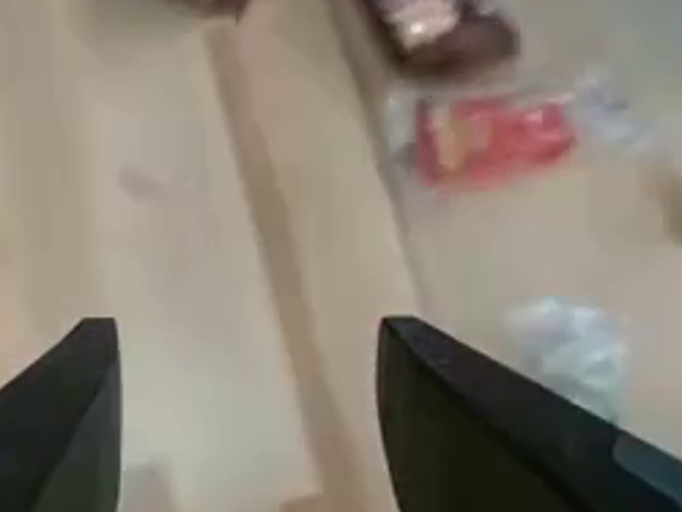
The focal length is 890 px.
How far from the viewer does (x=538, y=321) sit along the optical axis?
280 millimetres

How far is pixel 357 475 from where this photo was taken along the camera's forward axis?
267 mm

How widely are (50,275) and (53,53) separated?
0.08 meters

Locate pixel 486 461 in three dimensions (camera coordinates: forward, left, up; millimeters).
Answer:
(83, -12, -18)

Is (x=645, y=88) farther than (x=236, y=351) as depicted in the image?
Yes

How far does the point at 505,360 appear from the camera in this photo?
0.28 m

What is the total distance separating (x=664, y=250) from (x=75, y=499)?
0.24 metres

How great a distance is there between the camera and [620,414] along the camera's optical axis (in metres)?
0.27

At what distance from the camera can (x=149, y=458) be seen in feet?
0.87

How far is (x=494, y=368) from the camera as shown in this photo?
9.6cm

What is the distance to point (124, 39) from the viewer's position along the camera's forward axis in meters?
0.29

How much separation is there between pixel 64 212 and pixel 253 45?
0.276ft

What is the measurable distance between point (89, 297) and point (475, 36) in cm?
14.5

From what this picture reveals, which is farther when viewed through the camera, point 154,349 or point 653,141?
point 653,141

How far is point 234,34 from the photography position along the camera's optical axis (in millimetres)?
297

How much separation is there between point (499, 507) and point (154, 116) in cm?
23.1

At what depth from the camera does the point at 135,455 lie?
0.867ft

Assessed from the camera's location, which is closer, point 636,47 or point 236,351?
point 236,351

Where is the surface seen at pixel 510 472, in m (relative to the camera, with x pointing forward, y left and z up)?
(0.079, -0.014, -0.018)

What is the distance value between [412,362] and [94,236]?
0.20m

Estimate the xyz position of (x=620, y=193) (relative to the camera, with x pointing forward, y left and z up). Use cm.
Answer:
(29.0, -8.3, 2.0)
